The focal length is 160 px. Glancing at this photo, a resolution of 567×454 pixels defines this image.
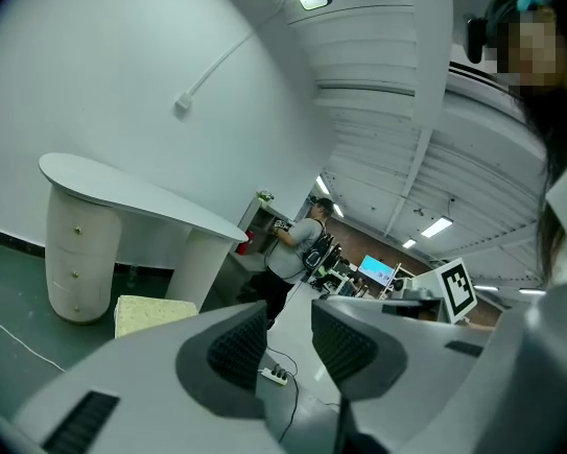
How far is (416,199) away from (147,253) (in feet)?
12.611

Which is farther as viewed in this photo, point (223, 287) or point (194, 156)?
point (223, 287)

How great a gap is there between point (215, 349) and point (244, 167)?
150.7cm

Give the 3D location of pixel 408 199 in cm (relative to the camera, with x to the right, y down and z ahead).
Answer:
(239.2, -50.6, 250.6)

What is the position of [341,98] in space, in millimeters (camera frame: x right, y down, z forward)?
(636, -1409, 1368)

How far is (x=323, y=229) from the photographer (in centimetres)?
156.4

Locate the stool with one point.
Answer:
[150,316]

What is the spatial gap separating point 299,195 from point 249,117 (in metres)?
1.292

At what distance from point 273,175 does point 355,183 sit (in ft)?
8.195

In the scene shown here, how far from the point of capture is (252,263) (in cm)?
161.5

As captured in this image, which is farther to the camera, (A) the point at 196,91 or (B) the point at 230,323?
(A) the point at 196,91

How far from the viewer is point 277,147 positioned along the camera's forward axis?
1.554m

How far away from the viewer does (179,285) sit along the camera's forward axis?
3.083 feet

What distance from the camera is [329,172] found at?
12.227 feet

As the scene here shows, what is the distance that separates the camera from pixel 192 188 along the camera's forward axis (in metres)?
1.134

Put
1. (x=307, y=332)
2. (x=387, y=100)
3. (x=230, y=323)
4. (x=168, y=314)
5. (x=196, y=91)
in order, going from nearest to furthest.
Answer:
(x=230, y=323) → (x=168, y=314) → (x=196, y=91) → (x=387, y=100) → (x=307, y=332)

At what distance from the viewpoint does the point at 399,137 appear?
1.486 metres

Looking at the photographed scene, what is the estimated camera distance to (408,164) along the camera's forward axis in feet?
5.861
